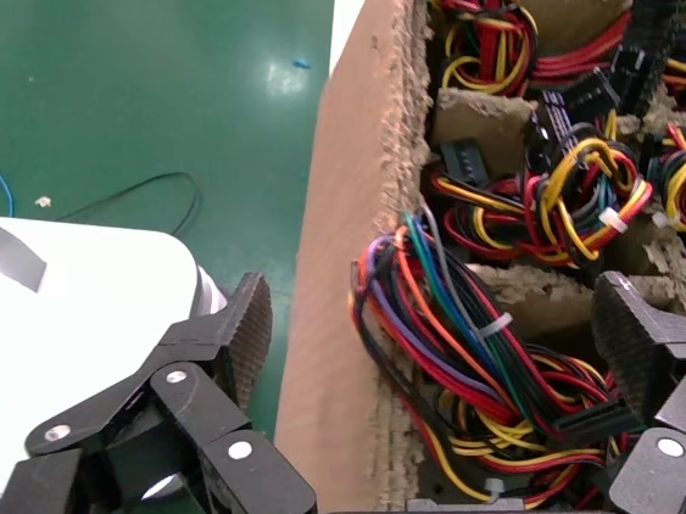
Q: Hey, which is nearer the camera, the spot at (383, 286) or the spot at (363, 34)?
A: The spot at (383, 286).
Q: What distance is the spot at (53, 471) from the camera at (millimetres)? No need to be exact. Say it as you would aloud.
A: Eighty-two millimetres.
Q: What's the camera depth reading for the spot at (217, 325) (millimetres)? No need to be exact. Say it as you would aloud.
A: One hundred twenty-six millimetres.
